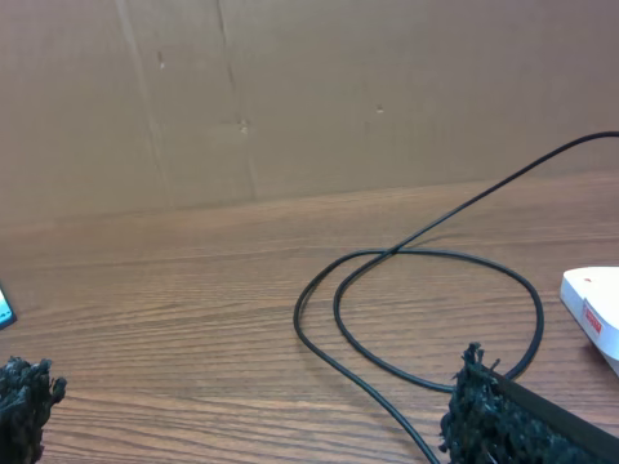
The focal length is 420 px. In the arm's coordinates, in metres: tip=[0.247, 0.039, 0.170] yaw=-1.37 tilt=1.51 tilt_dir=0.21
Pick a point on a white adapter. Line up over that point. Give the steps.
White adapter: at (614, 297)
Where the gripper would land: below the image
Offset right in the image ≈ 0.213 m
Offset up in the image ≈ 0.153 m
Image right, in the arm's axes = (cos(yaw), sin(yaw)) = (cos(-1.37), sin(-1.37)) = (0.199, -0.980)
Image up, in the arm's axes = (-sin(yaw), cos(yaw)) = (0.980, 0.199)
Move = offset right · image right + offset up · image up = 0.213 · (0.199, -0.980) + 0.153 · (0.980, 0.199) = (0.192, -0.178) m
Target = tip + move = (0.247, 0.039) + (0.192, -0.178) = (0.439, -0.139) m
Distance to move = √(0.192² + (-0.178)²) = 0.262 m
Lined up before moving (within 0.02 m)? 0.262 ≥ 0.02, so no
